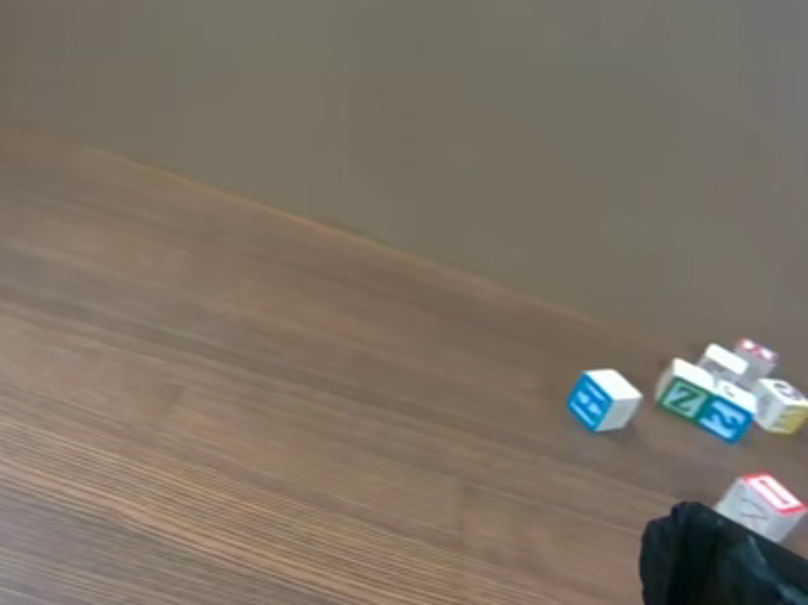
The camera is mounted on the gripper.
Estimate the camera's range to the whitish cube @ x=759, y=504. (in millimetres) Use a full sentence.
The camera sees the whitish cube @ x=759, y=504 at a depth of 410 millimetres.
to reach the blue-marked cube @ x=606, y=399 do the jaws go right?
Yes.
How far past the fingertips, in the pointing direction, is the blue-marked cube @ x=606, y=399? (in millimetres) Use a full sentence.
Along the tool axis, the blue-marked cube @ x=606, y=399 sits beyond the tool tip by 317 millimetres.
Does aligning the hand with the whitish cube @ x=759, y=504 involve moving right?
Yes.
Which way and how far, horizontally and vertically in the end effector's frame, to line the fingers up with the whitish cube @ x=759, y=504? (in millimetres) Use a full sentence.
To center the whitish cube @ x=759, y=504 on the tool axis, the gripper moves 256 millimetres right and 220 millimetres down.
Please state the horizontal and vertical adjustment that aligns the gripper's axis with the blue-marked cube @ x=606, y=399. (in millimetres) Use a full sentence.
The in-plane displacement from the gripper axis to the blue-marked cube @ x=606, y=399 amounts to 187 millimetres right and 195 millimetres down.
